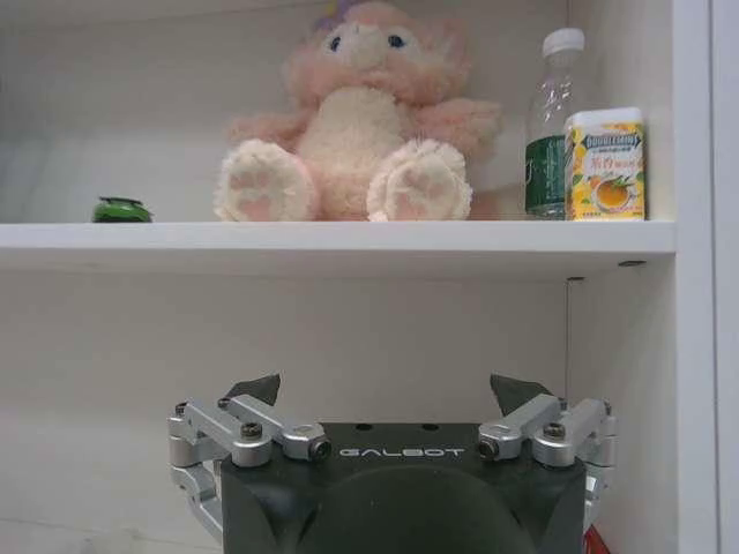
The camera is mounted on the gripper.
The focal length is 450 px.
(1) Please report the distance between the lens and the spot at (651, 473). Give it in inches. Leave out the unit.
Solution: 10.7
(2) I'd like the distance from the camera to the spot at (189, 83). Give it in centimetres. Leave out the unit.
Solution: 58.3
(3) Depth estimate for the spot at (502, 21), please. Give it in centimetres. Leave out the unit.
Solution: 51.0
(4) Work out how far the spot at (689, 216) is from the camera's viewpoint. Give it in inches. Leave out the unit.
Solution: 9.8
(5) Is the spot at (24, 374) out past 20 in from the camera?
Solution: Yes
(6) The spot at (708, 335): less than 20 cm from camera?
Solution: No
